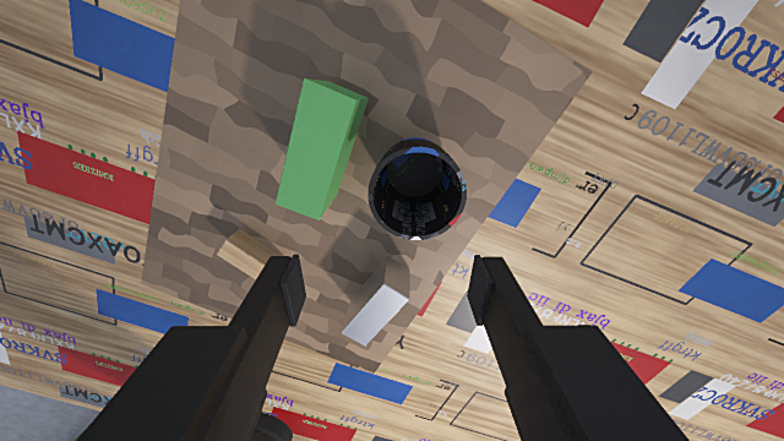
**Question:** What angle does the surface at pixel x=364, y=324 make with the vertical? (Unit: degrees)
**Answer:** ~90°

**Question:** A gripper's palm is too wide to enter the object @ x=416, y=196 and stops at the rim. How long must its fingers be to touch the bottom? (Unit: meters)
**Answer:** ~0.066 m

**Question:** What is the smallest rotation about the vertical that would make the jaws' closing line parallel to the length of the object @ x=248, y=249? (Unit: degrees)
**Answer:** ~40°

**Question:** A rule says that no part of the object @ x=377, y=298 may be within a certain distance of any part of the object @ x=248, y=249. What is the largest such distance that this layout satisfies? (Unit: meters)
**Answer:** ~0.073 m

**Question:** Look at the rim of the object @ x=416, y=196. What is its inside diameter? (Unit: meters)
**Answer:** ~0.055 m

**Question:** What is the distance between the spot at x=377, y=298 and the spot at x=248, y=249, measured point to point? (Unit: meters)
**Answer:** ~0.127 m

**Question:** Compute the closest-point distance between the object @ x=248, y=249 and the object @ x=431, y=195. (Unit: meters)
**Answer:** ~0.125 m

